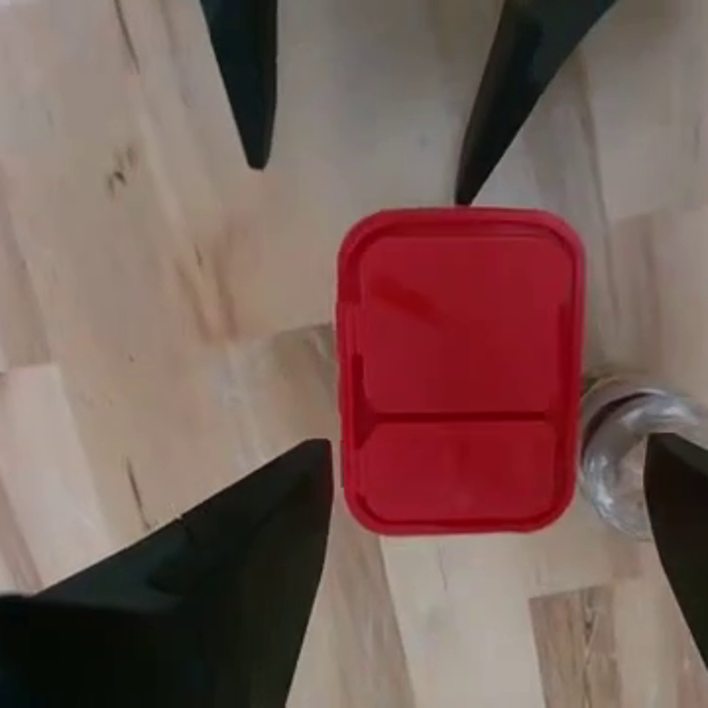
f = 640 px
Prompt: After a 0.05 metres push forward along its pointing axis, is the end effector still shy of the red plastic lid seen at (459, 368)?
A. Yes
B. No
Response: B

